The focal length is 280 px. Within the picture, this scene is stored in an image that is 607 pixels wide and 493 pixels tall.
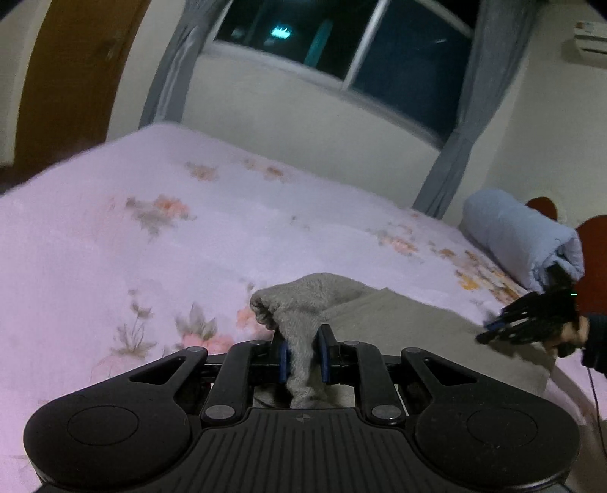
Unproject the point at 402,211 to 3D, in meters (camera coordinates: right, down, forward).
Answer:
(0.378, -0.196, 1.036)

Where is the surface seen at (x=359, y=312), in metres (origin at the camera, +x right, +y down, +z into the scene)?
(0.043, 0.039, 0.216)

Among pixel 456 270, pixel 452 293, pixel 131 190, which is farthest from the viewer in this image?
pixel 456 270

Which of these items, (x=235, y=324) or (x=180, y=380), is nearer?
(x=180, y=380)

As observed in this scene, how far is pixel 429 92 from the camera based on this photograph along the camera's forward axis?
1.447 m

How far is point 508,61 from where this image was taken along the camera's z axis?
1183 mm

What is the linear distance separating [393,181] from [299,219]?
1.320 meters

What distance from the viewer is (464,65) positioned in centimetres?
134.7

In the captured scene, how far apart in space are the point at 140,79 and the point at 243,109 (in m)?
0.603

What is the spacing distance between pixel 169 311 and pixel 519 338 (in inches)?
18.41

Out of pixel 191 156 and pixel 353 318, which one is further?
pixel 191 156

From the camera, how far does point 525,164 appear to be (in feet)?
4.555

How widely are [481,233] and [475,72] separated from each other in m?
1.105

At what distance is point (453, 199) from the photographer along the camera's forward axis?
1699 millimetres

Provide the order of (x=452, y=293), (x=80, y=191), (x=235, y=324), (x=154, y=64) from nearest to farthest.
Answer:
1. (x=235, y=324)
2. (x=80, y=191)
3. (x=452, y=293)
4. (x=154, y=64)

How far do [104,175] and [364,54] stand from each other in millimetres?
1555

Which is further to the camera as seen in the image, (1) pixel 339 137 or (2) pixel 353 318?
(1) pixel 339 137

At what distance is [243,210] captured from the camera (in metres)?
0.474

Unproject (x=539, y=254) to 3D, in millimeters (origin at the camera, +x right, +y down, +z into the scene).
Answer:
(872, -30, 787)

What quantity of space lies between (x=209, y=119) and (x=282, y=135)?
15.64 inches

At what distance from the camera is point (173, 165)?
1.777 ft

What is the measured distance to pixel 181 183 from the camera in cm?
47.3

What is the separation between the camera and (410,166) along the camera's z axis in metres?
1.624
